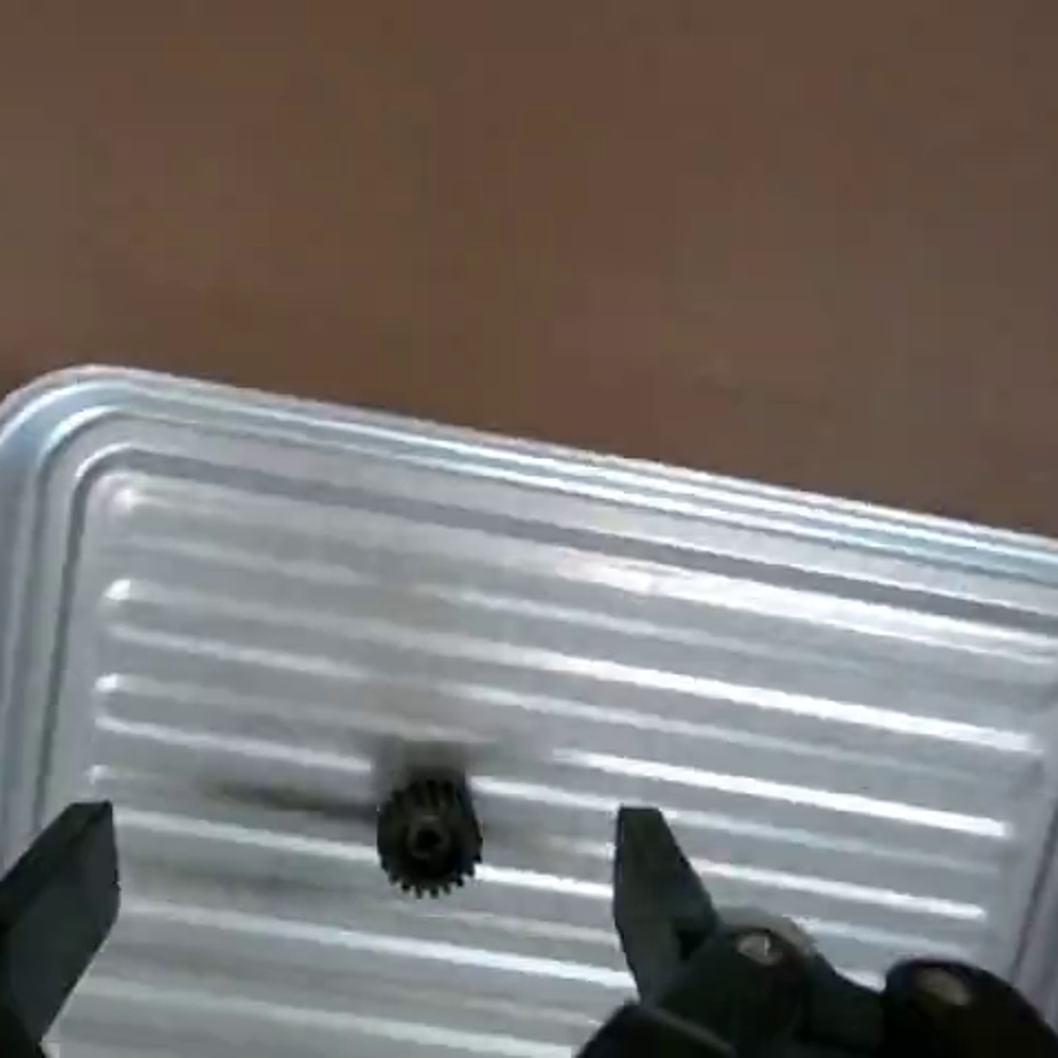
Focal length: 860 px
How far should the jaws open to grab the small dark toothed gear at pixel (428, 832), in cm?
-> 2.1 centimetres
